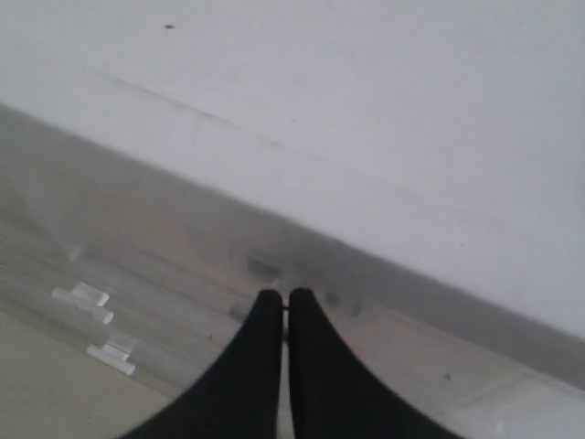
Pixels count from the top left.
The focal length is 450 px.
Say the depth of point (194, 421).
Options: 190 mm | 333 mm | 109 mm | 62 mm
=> 62 mm
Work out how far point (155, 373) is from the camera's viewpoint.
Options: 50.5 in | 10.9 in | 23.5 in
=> 10.9 in
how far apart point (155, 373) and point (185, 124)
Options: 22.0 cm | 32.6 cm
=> 22.0 cm
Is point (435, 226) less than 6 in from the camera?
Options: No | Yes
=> Yes
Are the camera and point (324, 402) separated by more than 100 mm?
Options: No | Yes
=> No
